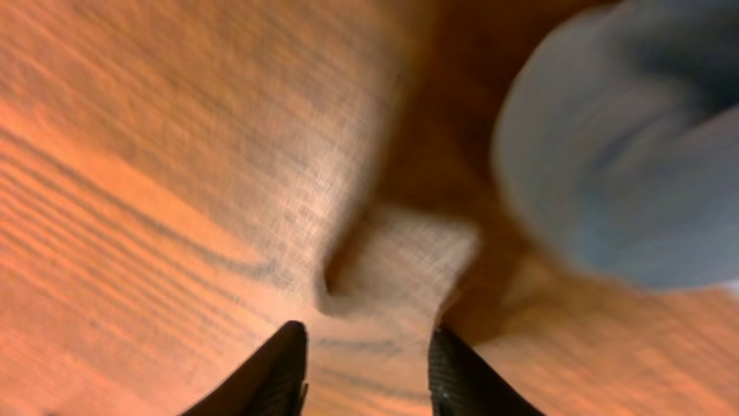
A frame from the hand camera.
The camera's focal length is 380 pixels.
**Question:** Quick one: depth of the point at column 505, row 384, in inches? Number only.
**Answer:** 2.5

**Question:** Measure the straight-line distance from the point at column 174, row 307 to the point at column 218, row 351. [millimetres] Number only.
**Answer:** 21

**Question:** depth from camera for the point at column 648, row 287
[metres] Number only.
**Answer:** 0.074

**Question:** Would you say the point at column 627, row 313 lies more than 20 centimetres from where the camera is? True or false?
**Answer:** False.

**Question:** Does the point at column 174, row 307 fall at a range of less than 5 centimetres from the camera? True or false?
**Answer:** False.

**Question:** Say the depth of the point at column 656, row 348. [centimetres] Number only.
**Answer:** 8.1

